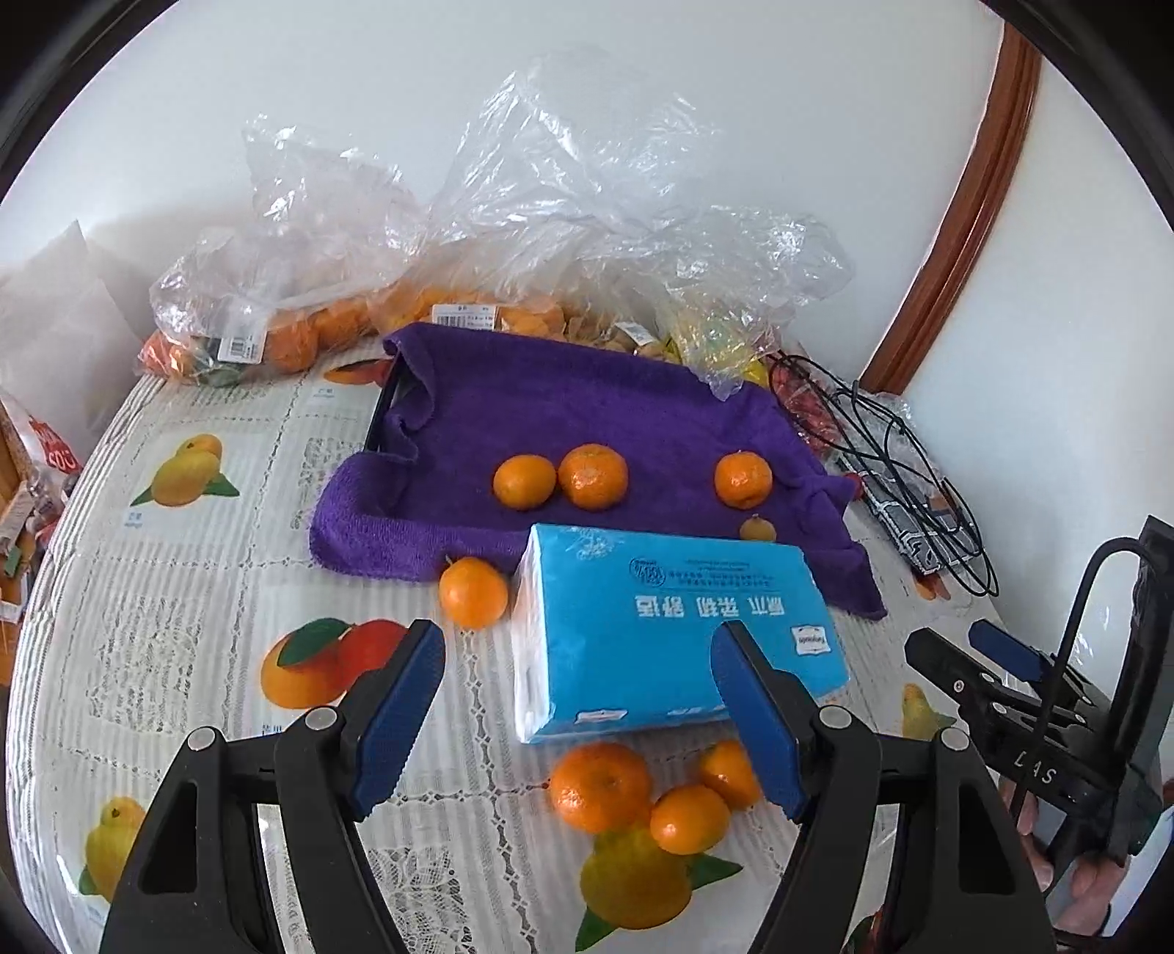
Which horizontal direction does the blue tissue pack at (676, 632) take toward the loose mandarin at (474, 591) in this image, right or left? Left
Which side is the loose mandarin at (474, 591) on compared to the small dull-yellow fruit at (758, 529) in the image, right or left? Left
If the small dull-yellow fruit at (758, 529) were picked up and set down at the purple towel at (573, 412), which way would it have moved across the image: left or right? Left
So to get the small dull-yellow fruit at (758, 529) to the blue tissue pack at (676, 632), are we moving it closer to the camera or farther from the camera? Closer
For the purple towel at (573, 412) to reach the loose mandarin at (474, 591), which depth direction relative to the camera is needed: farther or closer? Closer
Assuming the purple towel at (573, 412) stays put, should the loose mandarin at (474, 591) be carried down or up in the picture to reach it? Up
